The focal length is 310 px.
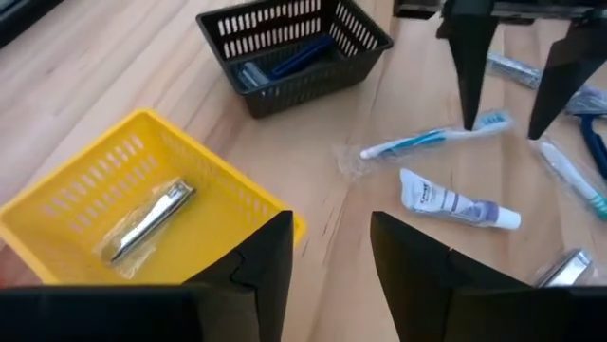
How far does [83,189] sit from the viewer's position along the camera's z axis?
211mm

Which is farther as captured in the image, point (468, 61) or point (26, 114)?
point (26, 114)

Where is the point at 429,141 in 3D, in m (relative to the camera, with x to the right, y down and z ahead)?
(0.116, -0.031, 0.288)

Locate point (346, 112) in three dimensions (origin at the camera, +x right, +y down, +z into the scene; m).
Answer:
(0.041, -0.061, 0.307)

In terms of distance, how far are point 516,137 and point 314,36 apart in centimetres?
24.1

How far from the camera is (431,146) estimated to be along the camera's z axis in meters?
0.29

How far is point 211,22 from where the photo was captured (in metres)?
0.29

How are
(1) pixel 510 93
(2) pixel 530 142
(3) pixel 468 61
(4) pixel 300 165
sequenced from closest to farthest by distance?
(3) pixel 468 61
(4) pixel 300 165
(2) pixel 530 142
(1) pixel 510 93

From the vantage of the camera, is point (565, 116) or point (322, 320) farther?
point (565, 116)

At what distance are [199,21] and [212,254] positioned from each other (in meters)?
0.21

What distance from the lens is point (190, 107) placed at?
0.30 meters

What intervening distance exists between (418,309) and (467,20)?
0.615 ft

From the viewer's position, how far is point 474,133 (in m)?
0.30

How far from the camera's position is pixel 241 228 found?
9.42 inches

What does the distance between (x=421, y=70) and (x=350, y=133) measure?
0.418 feet

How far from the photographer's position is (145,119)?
0.738ft

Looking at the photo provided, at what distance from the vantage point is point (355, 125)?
11.81 inches

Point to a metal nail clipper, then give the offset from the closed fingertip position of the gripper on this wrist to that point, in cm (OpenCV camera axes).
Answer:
(152, 218), offset (-12.6, 1.5, 12.1)
